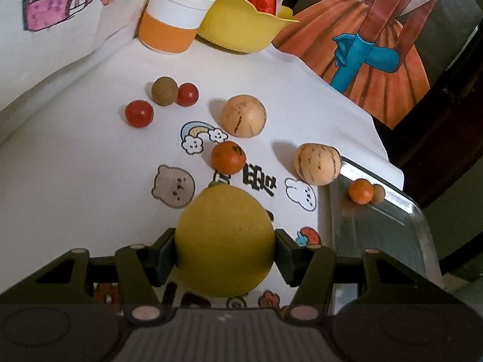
Determine whether the yellow lemon is narrower than 20 mm. (Y/N)
N
Which of the orange-banded white jar and the sticker-covered desk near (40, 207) is at the greater distance from the camera?
orange-banded white jar
What depth does the camera see the white cartoon-printed tablecloth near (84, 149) at, in mm? Just the number.
184
